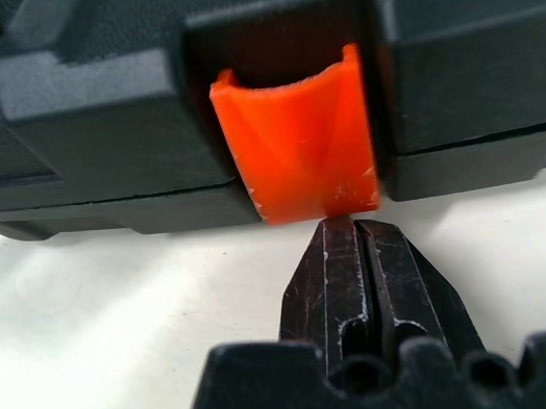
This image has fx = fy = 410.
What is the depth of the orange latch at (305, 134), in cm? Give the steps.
Actual span ≈ 2.7 cm
Edge pixels: (229, 147), (369, 125)
Span in the image = √((369 - 229)² + (147 - 125)²) = 142 px
Distance = focal length · actual span / span in the image = 410 · 2.7 / 142 = 7.8 cm
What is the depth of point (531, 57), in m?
0.066
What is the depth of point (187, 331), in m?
0.105
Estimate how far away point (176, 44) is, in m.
0.067
